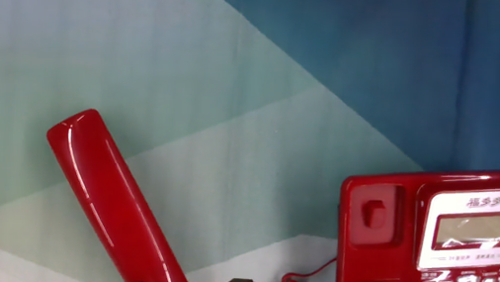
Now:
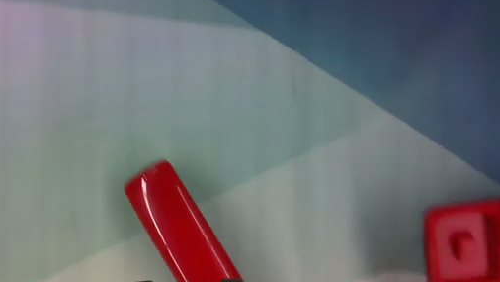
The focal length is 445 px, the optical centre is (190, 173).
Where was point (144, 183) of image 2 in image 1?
[70, 132]
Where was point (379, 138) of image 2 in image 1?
[307, 105]
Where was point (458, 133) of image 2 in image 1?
[380, 107]
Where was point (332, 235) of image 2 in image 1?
[254, 197]
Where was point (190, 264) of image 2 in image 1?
[109, 216]
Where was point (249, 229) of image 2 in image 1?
[174, 186]
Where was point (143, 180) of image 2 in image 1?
[70, 129]
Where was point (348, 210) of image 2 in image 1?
[271, 174]
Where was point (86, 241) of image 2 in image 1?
[1, 188]
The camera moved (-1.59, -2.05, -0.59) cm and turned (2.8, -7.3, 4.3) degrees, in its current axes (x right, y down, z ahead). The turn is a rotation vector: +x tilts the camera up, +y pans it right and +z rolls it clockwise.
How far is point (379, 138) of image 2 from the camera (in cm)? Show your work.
In image 1: (307, 105)
Lens distortion: small
With the camera's turn undone = (307, 105) rotated by (-2.8, 7.3, -4.3) degrees = (364, 114)
Parallax in y = 114 − 138 = -24 px
Pixels from centre = 114 − 173 = -59 px
Depth = (focal length × move down − pixels from centre × move ahead) ÷ parallax = (445 × (-2.05) − (-59) × (-0.59)) ÷ (-24) = (-912.25 − 34.81) ÷ (-24) = -947.06 ÷ (-24) = 39.5 cm
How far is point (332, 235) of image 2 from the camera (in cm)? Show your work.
In image 1: (254, 197)
Lens distortion: small
With the camera's turn undone = (254, 197) rotated by (-2.8, 7.3, -4.3) degrees = (316, 213)
Parallax in y = 213 − 235 = -22 px
Pixels from centre = 213 − 173 = 40 px
Depth = (focal length × move down − pixels from centre × move ahead) ÷ parallax = (445 × (-2.05) − 40 × (-0.59)) ÷ (-22) = (-912.25 − (-23.6)) ÷ (-22) = -888.65 ÷ (-22) = 40.4 cm
